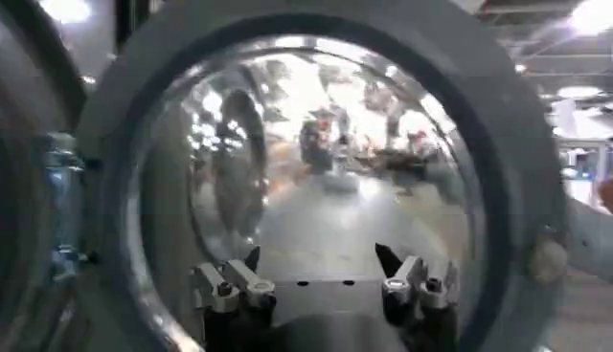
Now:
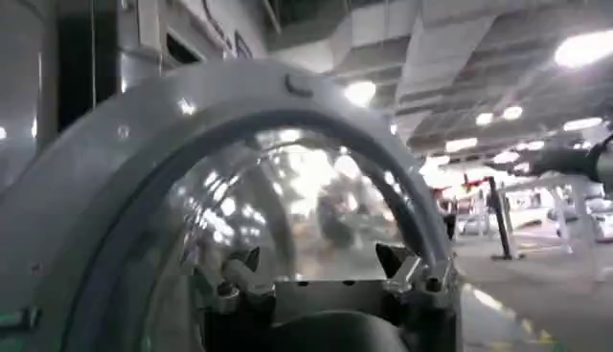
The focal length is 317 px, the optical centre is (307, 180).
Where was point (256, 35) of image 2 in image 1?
out of view
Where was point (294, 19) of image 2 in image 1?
out of view
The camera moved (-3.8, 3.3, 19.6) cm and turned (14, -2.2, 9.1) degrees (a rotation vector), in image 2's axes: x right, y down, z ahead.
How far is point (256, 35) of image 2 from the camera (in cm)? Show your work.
Same point in image 1: out of view, so can't triangulate
Estimated depth ≈ 442.4 cm
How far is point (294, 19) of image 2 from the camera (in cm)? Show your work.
Same point in image 1: out of view, so can't triangulate
Estimated depth ≈ 512.5 cm
